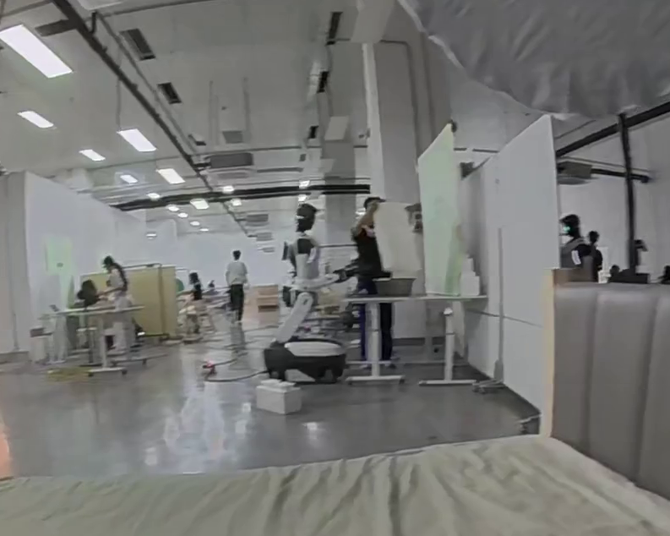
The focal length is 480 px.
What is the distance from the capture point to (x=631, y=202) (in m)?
1.28

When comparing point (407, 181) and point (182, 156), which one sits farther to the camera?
point (182, 156)

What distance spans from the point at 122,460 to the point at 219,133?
666.5 cm

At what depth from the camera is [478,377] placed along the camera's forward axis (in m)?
3.92

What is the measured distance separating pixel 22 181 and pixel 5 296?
1.77 meters

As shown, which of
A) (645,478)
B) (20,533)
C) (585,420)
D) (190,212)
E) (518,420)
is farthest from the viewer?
(190,212)

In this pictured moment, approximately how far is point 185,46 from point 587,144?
24.090ft

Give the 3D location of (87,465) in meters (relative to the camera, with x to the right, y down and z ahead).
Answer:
(-1.371, 1.033, 2.238)

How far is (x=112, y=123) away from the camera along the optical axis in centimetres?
725.2

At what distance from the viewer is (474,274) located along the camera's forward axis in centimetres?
376.7

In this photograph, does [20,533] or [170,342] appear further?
[170,342]

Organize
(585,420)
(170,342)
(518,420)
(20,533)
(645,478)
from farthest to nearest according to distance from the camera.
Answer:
1. (170,342)
2. (518,420)
3. (585,420)
4. (645,478)
5. (20,533)

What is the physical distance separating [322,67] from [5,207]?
519.5cm

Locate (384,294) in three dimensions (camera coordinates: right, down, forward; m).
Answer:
(0.430, 0.226, 4.215)

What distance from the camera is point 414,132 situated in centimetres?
619.2

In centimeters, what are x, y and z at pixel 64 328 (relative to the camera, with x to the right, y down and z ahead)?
(-381.9, 70.3, 606.3)

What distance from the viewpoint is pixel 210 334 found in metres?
6.88

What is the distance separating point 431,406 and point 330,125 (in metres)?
5.42

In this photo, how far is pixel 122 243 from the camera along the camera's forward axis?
7337 millimetres

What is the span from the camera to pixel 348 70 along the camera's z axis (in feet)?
23.34

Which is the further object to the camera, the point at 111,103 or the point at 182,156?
the point at 182,156

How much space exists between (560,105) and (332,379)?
3.24 metres

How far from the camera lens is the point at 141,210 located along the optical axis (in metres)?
7.39
